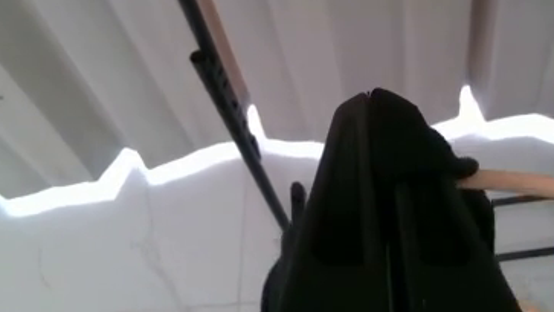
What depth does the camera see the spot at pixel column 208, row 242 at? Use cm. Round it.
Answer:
~137 cm
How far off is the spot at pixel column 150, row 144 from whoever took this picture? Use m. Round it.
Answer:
~1.44 m
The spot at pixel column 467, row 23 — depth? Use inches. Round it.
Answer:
~41 in
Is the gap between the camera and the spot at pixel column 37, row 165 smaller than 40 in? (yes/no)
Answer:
no
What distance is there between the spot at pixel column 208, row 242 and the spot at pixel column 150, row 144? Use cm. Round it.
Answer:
~32 cm
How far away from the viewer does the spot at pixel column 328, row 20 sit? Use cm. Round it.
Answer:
~102 cm
